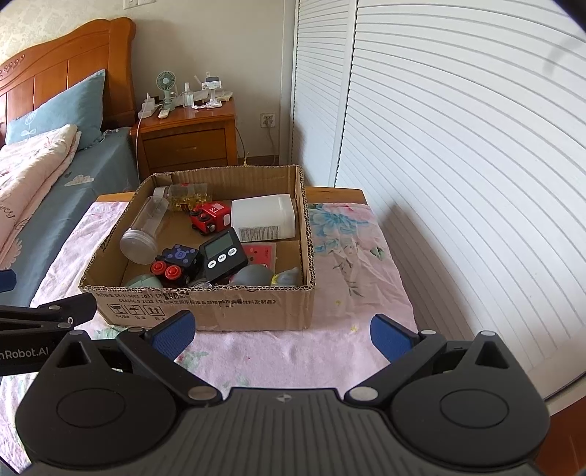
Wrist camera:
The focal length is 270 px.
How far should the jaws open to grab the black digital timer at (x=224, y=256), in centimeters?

about 5.1 cm

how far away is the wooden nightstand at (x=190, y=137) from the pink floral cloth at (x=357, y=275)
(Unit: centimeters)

about 102.7 cm

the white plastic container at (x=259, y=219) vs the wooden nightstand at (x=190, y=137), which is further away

the wooden nightstand

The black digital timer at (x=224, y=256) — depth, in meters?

about 0.308 m

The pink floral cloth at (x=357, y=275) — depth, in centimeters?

about 35.3 cm

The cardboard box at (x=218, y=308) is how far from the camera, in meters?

about 0.254 m

